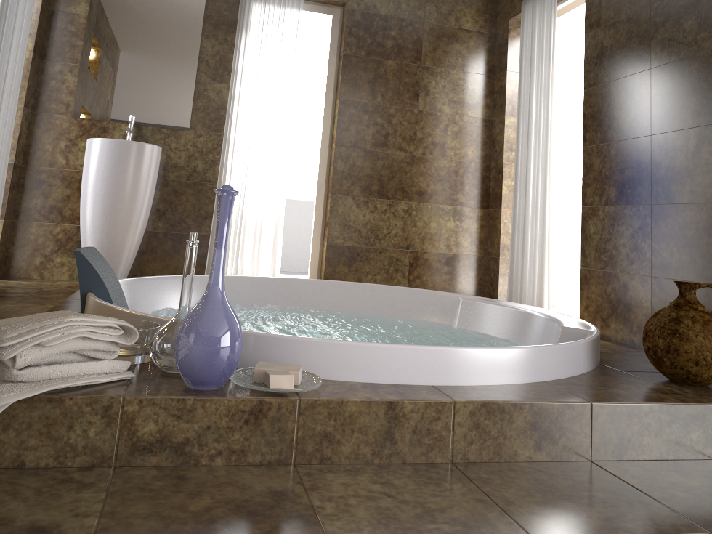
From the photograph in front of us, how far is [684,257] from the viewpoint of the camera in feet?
9.84

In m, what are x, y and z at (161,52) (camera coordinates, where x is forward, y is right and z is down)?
(4.19, -1.37, -1.48)

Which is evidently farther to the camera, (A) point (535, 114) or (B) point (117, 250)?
(A) point (535, 114)

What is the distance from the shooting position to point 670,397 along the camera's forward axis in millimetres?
1632

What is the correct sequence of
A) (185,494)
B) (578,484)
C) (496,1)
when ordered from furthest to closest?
(496,1) > (578,484) > (185,494)

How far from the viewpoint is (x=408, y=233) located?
477cm

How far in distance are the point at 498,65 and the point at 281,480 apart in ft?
13.9

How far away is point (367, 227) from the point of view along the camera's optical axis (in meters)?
4.68

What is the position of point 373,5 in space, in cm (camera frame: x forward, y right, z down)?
(457, 13, -200)

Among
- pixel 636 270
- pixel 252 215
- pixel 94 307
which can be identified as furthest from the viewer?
pixel 252 215

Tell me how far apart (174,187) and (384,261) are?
5.23 ft

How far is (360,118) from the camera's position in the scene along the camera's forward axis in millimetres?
4608

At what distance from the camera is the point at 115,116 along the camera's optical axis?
416 cm

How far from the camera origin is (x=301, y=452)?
1353 millimetres

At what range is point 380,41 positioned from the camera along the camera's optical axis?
4601mm

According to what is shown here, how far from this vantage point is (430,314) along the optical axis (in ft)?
10.1

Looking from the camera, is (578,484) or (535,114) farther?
(535,114)

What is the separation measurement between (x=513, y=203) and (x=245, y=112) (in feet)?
6.61

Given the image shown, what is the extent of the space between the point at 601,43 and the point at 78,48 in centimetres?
340

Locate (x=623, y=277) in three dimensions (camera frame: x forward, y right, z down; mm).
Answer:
(3419, 1416, 51)

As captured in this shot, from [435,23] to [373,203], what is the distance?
1518 mm

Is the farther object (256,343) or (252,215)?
(252,215)

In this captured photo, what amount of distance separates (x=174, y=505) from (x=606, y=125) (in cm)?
318
